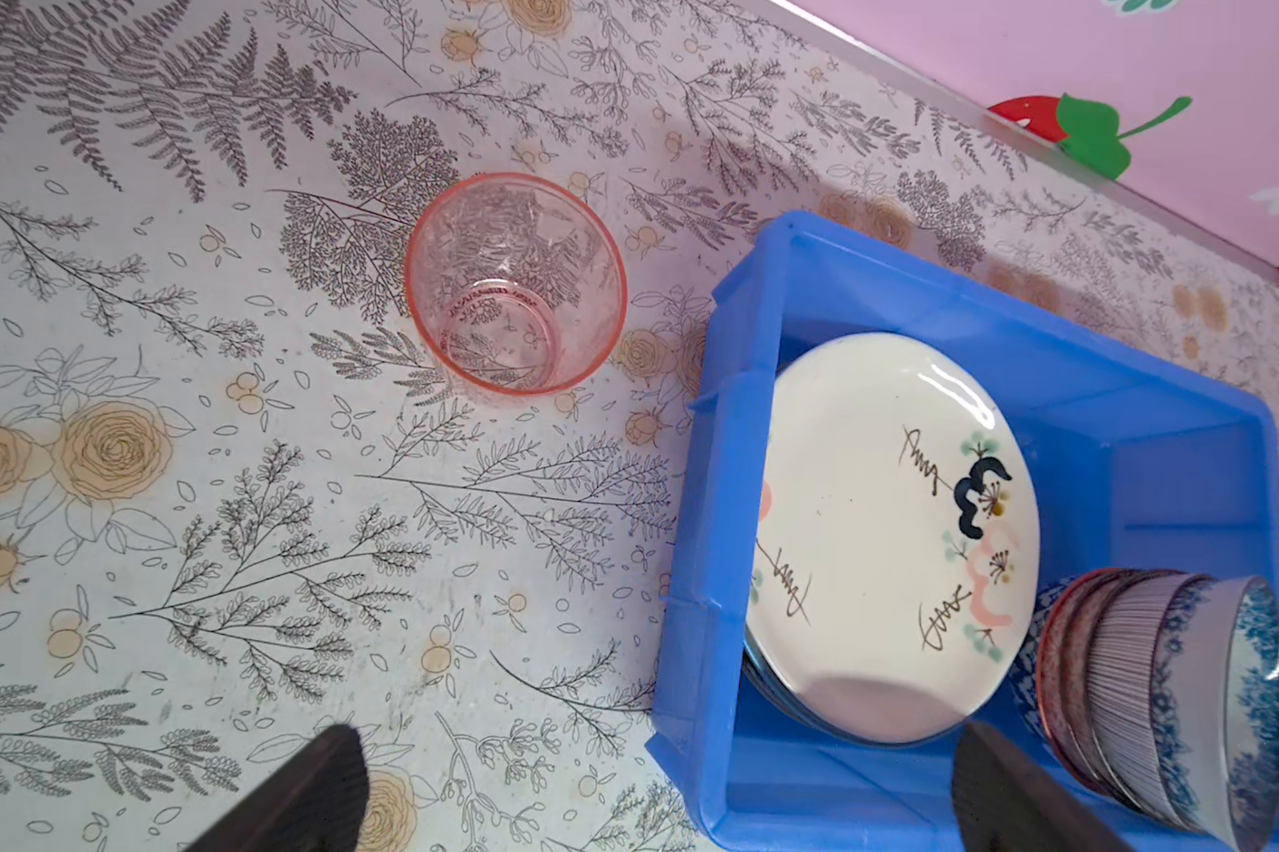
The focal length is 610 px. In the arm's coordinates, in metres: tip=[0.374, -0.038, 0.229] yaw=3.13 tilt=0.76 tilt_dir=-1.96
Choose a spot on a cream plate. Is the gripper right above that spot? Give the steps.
Cream plate: at (898, 535)
Going straight down, the gripper lands at: (506, 626)
Offset right in the picture: about 0.209 m
Offset up in the picture: about 0.041 m
Picture right, in the arm's axes = (cos(yaw), sin(yaw)) = (cos(3.13), sin(3.13)) = (-1.000, 0.012)
Picture up, in the arm's axes = (-sin(yaw), cos(yaw)) = (-0.012, -1.000)
Move = offset right * picture right + offset up * picture up = 0.209 * (-1.000, 0.012) + 0.041 * (-0.012, -1.000) = (-0.209, -0.038) m
Target = tip + move = (0.374, -0.038) + (-0.209, -0.038) = (0.165, -0.076) m
Length of the move = sqrt((-0.209)^2 + (-0.038)^2) = 0.212 m
Lined up (within 0.02 m)? 0.212 >= 0.02, so no
